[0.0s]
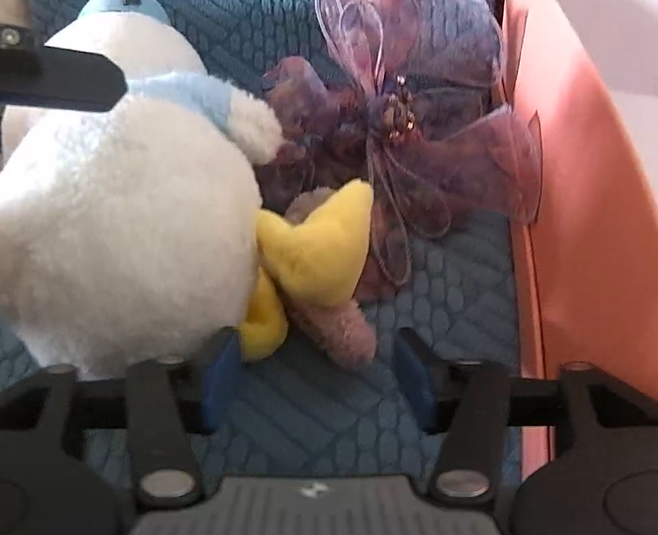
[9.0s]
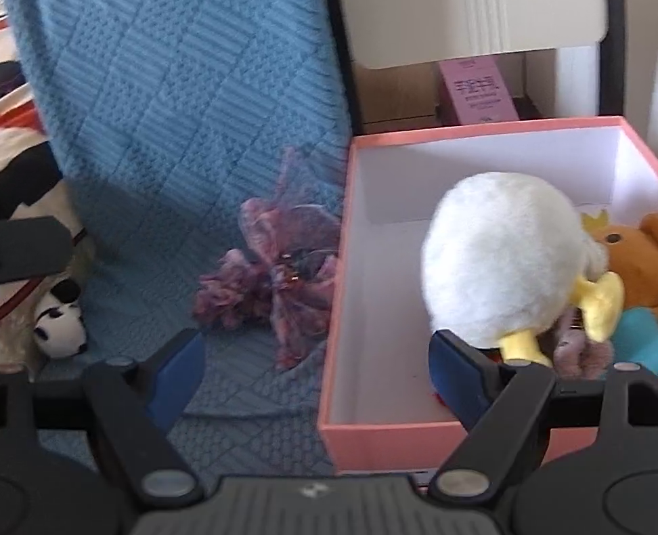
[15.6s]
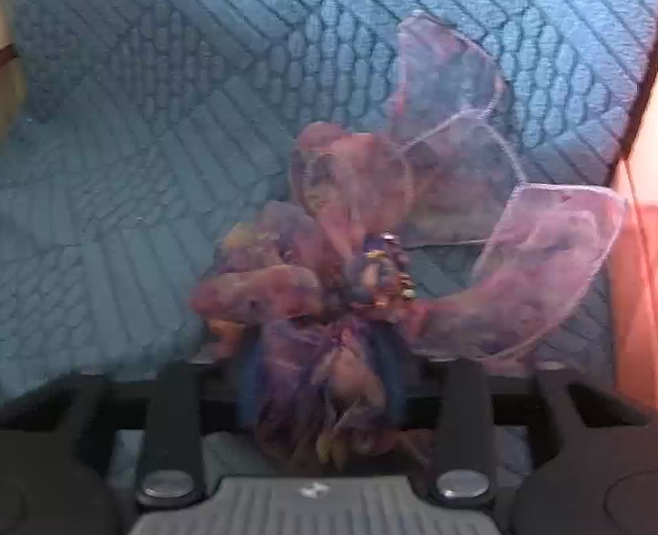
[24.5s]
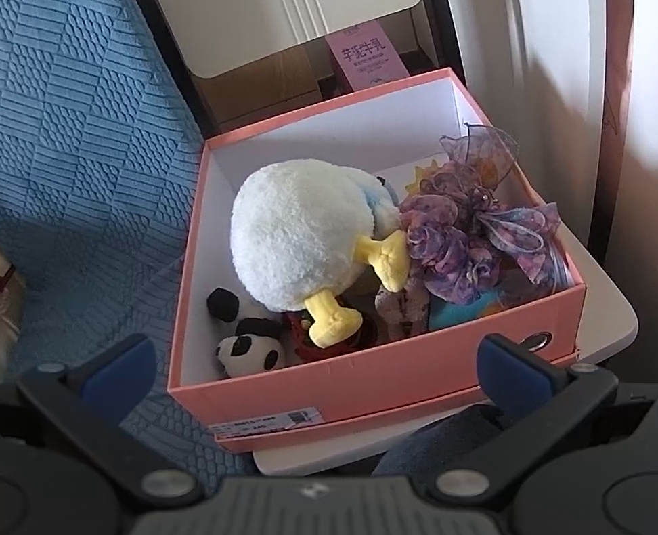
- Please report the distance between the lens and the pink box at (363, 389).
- Its depth is about 34.6 centimetres.
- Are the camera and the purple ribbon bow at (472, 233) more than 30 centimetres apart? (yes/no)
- Yes.
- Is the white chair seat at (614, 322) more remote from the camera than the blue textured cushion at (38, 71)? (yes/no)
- No.
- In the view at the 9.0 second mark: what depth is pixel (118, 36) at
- Roughly 44.2 centimetres.
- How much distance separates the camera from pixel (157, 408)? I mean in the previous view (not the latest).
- Its depth is about 7.7 centimetres.
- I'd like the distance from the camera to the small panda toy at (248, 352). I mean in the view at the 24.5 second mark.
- It's about 41.9 centimetres away.
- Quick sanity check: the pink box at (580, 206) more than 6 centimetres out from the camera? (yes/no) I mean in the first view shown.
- Yes.
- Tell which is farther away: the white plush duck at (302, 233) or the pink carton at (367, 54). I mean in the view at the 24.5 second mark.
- I think the pink carton.
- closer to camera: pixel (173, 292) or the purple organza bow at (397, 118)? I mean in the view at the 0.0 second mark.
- The closer one is pixel (173, 292).
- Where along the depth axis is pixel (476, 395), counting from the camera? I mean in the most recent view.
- The depth is 36.9 centimetres.
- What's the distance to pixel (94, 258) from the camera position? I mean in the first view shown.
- It's roughly 12.9 centimetres from the lens.
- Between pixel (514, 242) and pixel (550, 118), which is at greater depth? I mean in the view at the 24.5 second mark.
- Pixel (550, 118) is the farther one.
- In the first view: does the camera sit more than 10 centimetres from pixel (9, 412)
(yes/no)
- No.
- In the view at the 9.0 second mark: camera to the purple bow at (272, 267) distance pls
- Roughly 46.2 centimetres.
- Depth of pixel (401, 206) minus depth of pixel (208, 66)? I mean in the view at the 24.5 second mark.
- About -15.4 centimetres.
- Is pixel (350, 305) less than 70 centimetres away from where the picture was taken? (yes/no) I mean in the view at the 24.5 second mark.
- Yes.
